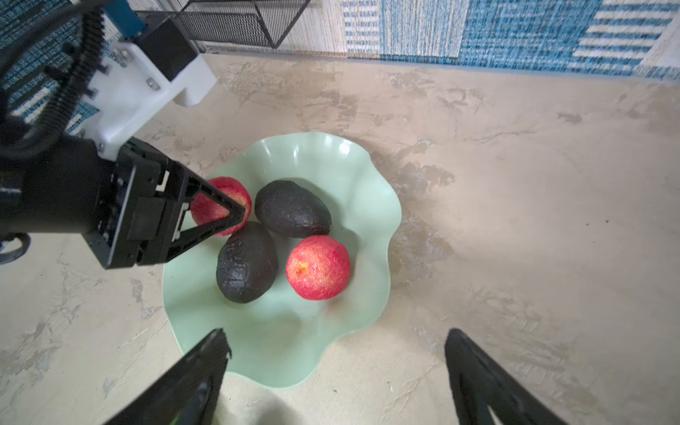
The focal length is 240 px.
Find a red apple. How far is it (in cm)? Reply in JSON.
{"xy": [317, 266], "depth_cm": 20.6}
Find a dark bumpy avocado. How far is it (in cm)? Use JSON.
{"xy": [246, 259], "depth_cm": 22.1}
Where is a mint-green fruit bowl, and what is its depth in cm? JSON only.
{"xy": [282, 329], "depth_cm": 22.0}
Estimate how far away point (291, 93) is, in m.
0.427
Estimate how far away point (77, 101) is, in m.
0.132
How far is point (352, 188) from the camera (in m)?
0.254
